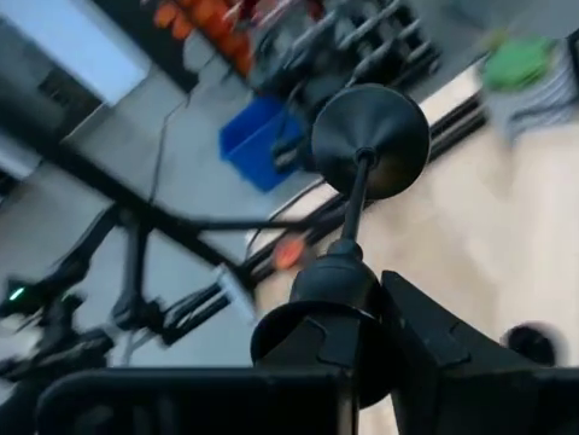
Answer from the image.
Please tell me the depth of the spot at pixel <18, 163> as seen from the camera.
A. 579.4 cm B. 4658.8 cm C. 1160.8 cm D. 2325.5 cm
A
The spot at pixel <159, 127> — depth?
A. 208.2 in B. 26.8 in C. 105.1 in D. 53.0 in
A
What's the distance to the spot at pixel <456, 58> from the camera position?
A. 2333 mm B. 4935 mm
A
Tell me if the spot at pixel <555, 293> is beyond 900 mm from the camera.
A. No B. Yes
A
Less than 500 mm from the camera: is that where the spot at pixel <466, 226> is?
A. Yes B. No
B
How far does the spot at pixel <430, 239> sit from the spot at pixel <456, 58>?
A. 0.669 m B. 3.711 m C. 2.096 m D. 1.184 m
C
